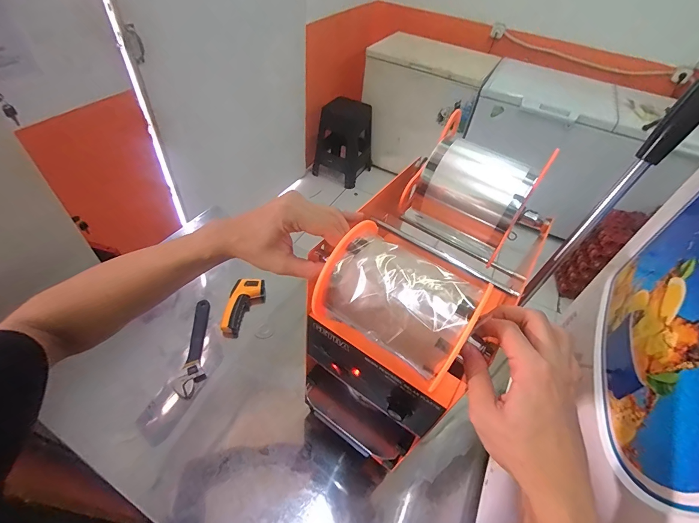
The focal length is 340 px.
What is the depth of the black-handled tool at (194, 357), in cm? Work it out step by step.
Edges: (209, 303), (181, 398)
True span across the view ≈ 22.7 cm
Span in pixels = √((209 − 181)² + (398 − 303)²) = 99 px
Depth = focal length × true span / span in pixels = 340 × 22.7 / 99 = 78.0 cm
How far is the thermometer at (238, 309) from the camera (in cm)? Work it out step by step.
Edges: (263, 280), (222, 334)
True span across the view ≈ 17.0 cm
Span in pixels = √((263 − 222)² + (334 − 280)²) = 68 px
Depth = focal length × true span / span in pixels = 340 × 17.0 / 68 = 85.0 cm
